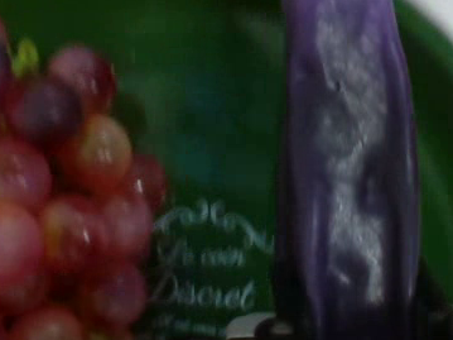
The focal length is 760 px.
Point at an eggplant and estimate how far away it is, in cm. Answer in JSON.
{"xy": [347, 183], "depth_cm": 17.2}
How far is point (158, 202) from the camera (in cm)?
24.6
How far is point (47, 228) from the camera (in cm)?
21.3
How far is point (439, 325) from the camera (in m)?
0.16
